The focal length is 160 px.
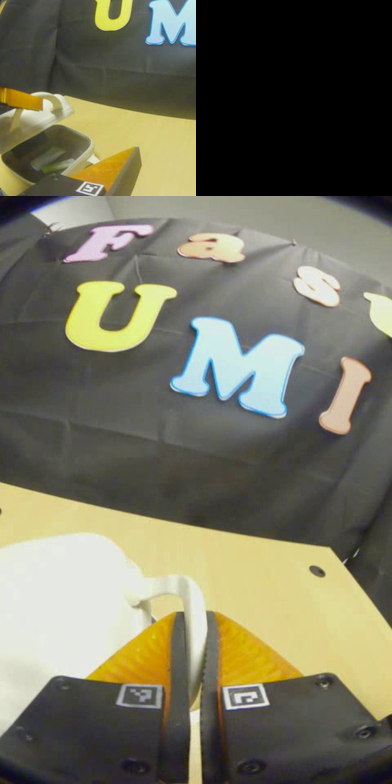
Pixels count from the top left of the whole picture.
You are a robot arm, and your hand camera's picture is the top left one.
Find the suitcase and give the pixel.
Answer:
[47, 144]

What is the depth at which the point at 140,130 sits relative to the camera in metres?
0.599

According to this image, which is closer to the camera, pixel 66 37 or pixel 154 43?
pixel 154 43

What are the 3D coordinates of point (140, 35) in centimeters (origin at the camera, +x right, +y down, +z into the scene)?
(20.6, -37.8, 76.2)

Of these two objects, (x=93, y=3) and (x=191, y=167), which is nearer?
(x=191, y=167)

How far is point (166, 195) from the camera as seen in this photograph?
305 mm

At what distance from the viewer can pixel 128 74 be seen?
2.877 ft

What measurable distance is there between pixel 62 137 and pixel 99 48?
65.7cm

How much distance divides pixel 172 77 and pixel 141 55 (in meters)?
0.218

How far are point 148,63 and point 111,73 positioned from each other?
25.8cm

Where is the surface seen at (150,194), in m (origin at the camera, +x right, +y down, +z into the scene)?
(0.089, 0.283, 0.321)

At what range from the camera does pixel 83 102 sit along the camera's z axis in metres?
0.902

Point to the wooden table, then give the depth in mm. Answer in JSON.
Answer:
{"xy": [181, 195], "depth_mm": 289}

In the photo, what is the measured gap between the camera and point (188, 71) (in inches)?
25.53

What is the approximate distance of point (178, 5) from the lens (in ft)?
1.895

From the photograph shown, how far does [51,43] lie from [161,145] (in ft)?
3.733

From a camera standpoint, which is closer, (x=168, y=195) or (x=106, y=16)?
(x=168, y=195)

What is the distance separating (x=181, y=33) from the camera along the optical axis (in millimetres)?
616

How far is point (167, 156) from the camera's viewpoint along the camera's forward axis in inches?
17.22
